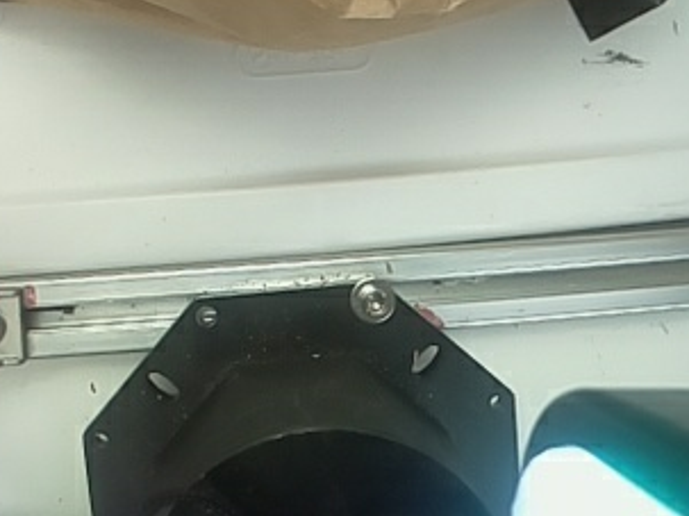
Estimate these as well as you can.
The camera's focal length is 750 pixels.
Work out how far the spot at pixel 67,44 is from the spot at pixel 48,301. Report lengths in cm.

Straight line: 9.4 cm.

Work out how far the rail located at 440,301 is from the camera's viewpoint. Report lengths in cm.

28.8 cm.

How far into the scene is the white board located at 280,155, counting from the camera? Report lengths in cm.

Somewhere near 27.4 cm.

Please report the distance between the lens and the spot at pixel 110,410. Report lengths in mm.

Roughly 265 mm from the viewpoint.

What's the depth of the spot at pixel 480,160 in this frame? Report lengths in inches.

The depth is 11.2 in.

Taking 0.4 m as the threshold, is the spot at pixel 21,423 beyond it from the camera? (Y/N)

N

